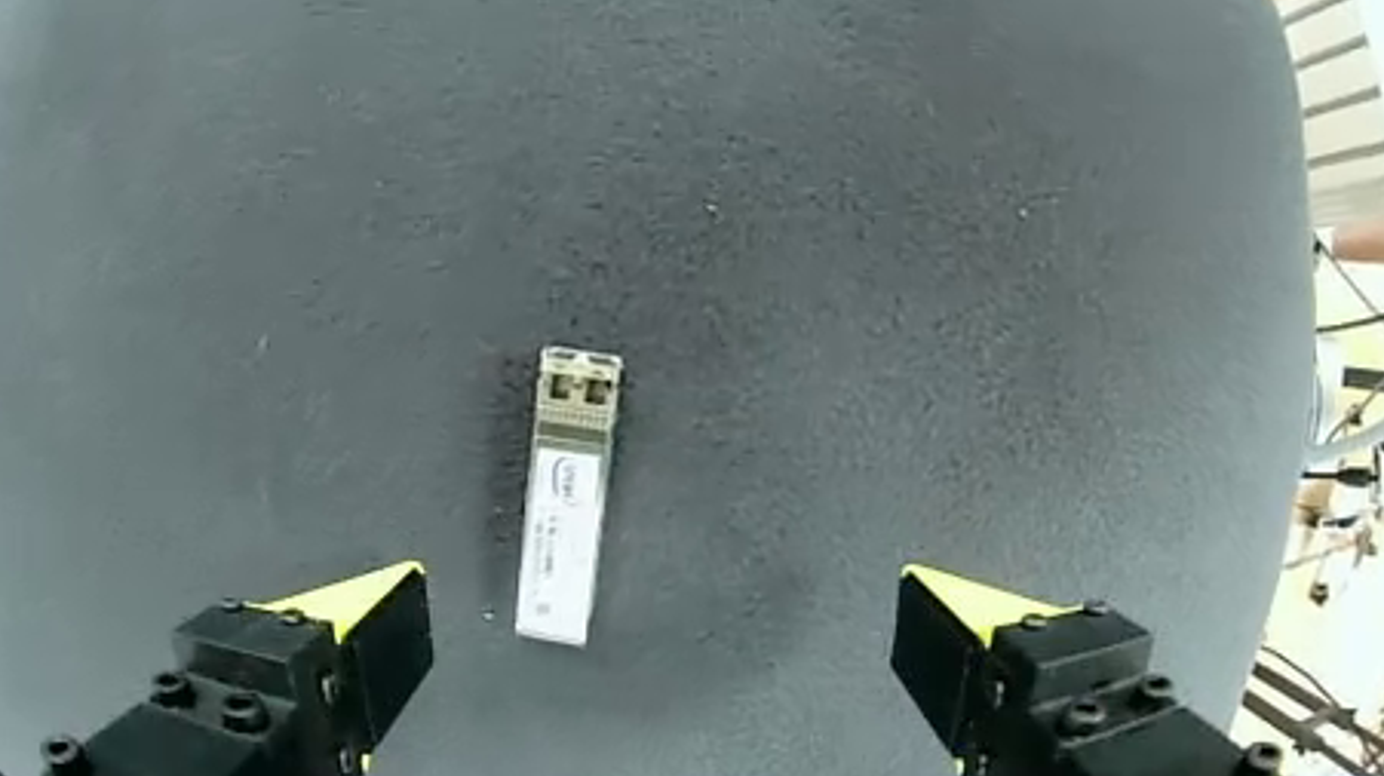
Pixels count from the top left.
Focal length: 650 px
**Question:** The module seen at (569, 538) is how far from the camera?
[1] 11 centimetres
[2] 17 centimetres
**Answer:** 1

